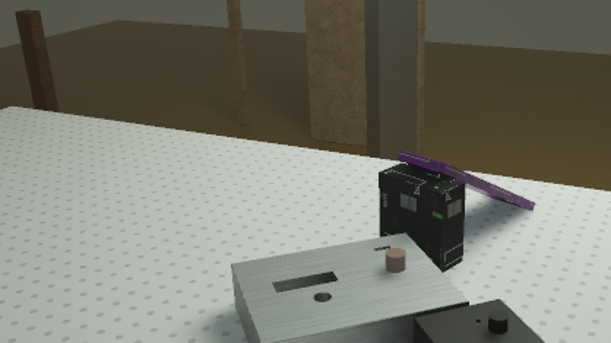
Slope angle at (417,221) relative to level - 90 deg
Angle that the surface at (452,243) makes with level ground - 90 deg
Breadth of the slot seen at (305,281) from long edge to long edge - 1.8 cm
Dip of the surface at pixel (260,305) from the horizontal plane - 0 deg
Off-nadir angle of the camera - 69 deg
